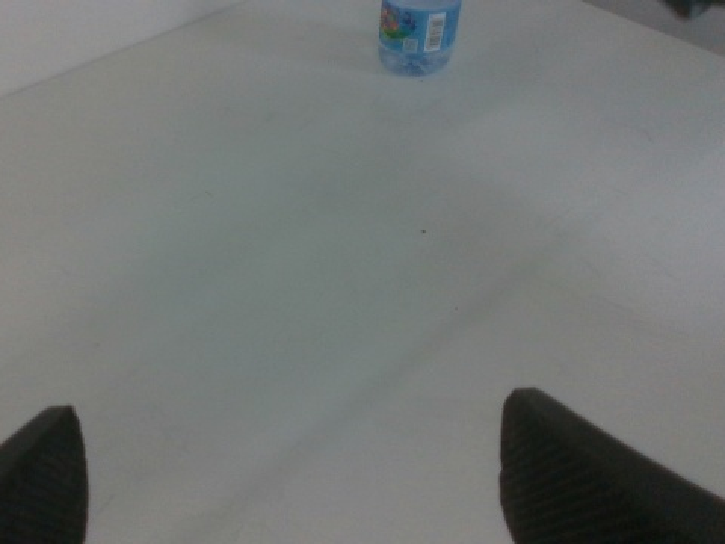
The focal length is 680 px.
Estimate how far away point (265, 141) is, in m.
0.559
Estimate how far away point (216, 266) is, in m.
0.460
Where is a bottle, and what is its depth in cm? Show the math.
Location: (423, 53)
Opposite edges: (379, 37), (455, 37)
Span in pixels = 455 - 379 = 76 px
True span ~ 6.3 cm
Depth = focal length * true span / span in pixels = 680 * 6.3 / 76 = 56.4 cm
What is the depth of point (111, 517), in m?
0.339
